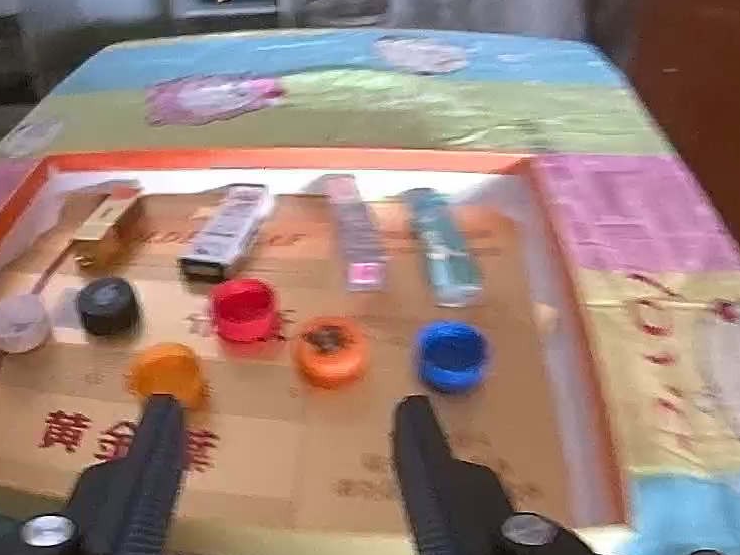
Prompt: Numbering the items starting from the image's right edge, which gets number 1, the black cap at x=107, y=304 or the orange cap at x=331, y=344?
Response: the orange cap

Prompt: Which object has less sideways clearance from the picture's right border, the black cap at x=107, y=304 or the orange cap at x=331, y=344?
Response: the orange cap

